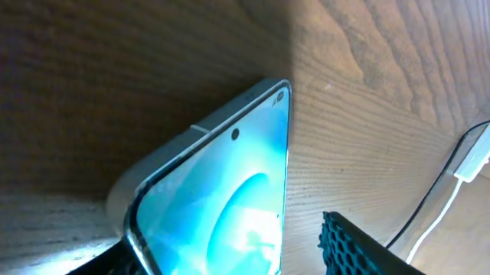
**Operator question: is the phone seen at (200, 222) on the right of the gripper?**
Nope.

